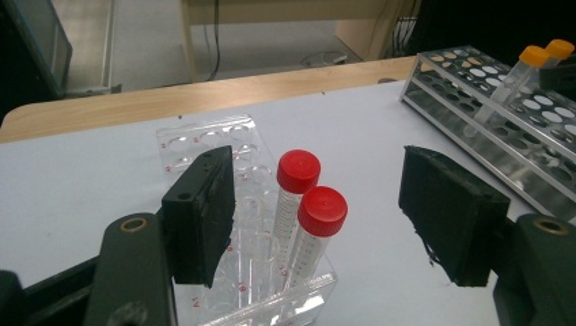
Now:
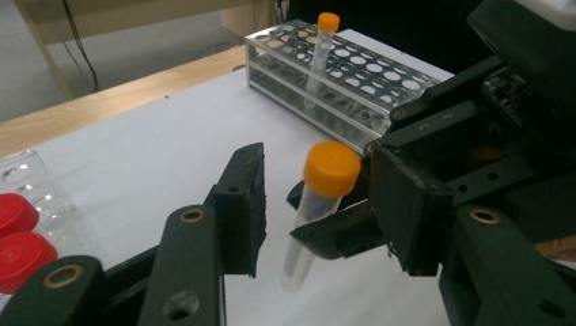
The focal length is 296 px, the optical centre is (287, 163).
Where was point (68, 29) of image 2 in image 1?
[212, 14]
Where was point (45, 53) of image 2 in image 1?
[187, 32]
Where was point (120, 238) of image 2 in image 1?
hidden
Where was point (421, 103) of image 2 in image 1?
moved
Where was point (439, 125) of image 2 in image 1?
out of view
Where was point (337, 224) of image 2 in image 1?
moved
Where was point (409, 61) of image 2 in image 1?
out of view
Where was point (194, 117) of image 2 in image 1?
[349, 118]
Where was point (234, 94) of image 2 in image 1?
[385, 105]
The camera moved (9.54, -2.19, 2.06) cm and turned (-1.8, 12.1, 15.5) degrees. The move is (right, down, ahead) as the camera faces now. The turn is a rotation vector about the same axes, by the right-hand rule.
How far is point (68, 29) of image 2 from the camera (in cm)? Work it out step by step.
In image 1: (212, 14)
Lens distortion: small
Without the rotation = (212, 14) rotated by (1.8, -12.1, -15.5) degrees = (95, 25)
Shift in x = 95 − 68 = 27 px
Pixels from centre = 95 − 287 = -192 px
Depth = (focal length × move right − pixels from centre × move ahead) ÷ shift = (296 × 9.54 − (-192) × 2.06) ÷ 27 = (2823.84 − (-395.52)) ÷ 27 = 3219.36 ÷ 27 = 119.2 cm
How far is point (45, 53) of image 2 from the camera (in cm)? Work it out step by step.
In image 1: (187, 32)
Lens distortion: small
Without the rotation = (187, 32) rotated by (1.8, -12.1, -15.5) degrees = (71, 50)
Shift in x = 71 − 45 = 26 px
Pixels from centre = 71 − 287 = -216 px
Depth = (focal length × move right − pixels from centre × move ahead) ÷ shift = (296 × 9.54 − (-216) × 2.06) ÷ 26 = (2823.84 − (-444.96)) ÷ 26 = 3268.8 ÷ 26 = 125.7 cm
